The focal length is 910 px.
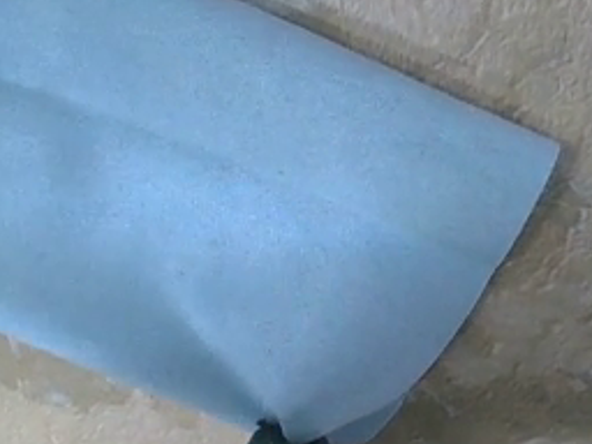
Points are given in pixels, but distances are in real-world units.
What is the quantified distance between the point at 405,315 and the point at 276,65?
39 millimetres

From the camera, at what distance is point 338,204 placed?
0.12 meters

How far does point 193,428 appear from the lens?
159 millimetres

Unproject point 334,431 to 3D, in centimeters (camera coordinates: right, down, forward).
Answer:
(0.6, 3.3, 14.3)

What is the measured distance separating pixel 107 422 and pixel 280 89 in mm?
78

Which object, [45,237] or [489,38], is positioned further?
[45,237]

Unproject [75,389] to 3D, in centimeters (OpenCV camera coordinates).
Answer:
(-4.0, 3.1, 16.3)

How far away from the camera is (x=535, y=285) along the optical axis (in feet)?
0.41

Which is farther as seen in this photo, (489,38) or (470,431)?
(470,431)

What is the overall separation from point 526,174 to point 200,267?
0.05 meters

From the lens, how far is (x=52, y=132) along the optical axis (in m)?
0.13

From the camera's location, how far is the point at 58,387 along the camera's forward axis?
16.4cm

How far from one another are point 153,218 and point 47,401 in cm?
5.6

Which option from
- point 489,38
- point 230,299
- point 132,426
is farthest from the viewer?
point 132,426

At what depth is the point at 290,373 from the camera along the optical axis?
0.447 ft

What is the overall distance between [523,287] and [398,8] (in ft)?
0.13

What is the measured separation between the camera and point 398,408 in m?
0.14

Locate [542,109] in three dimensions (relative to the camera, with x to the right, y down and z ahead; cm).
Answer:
(3.0, -1.3, 11.3)

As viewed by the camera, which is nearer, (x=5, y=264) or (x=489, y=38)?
(x=489, y=38)

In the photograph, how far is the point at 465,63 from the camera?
0.373 ft

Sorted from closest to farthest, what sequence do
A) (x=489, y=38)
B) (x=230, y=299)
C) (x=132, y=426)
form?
(x=489, y=38) → (x=230, y=299) → (x=132, y=426)

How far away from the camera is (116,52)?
0.403 feet
